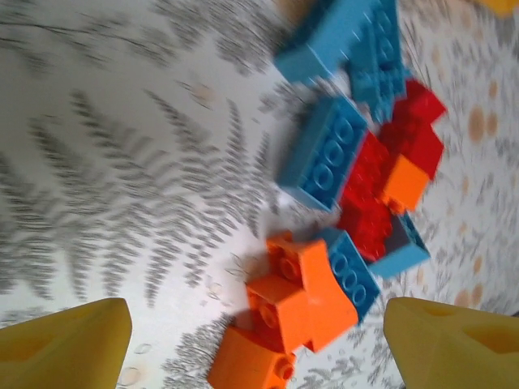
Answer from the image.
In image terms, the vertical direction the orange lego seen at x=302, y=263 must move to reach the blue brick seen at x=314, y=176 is up.
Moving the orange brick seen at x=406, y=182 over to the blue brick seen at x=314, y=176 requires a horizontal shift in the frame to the left.
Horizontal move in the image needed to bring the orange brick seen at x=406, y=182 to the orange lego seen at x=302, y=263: left.
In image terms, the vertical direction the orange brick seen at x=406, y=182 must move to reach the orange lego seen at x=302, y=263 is down.
